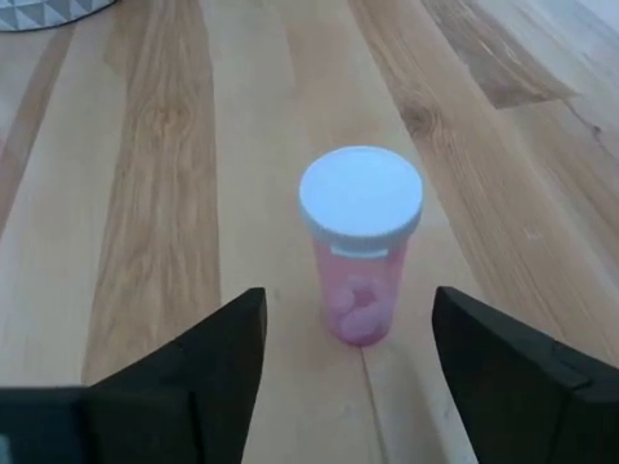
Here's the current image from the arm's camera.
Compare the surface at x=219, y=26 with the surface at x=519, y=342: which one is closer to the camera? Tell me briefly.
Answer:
The surface at x=519, y=342 sits closer.
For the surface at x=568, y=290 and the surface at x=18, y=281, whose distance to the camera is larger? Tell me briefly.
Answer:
The surface at x=18, y=281 is farther.
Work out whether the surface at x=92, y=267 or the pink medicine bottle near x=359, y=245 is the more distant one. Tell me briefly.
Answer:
The surface at x=92, y=267 is deeper.
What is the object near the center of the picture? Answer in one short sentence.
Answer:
It is a small pink pill bottle.
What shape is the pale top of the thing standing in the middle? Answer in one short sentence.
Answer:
It is round.
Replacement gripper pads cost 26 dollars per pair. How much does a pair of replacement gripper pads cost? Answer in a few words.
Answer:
26 dollars
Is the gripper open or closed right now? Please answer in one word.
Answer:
Open
